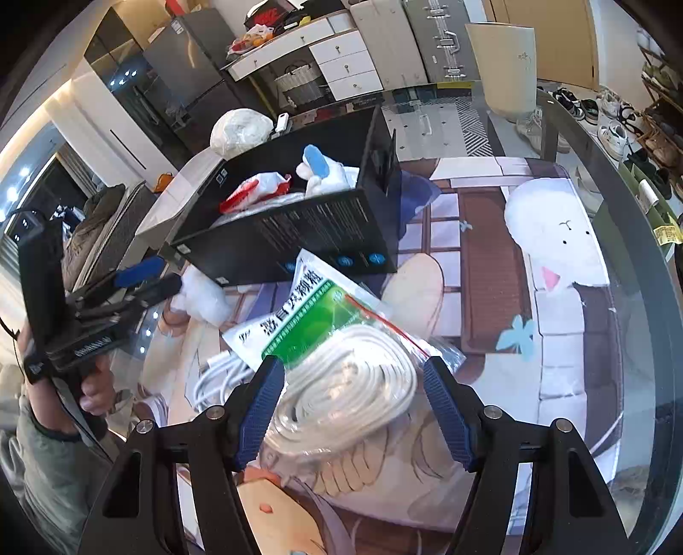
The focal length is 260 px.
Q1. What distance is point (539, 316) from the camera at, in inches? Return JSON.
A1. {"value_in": 4.9}

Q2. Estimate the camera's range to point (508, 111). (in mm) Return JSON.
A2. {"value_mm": 219}

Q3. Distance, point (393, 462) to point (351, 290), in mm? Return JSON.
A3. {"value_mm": 102}

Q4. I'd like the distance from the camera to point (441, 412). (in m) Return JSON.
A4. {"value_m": 0.090}

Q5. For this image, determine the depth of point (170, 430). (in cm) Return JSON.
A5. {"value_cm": 6.2}

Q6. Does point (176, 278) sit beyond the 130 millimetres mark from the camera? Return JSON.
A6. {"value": true}

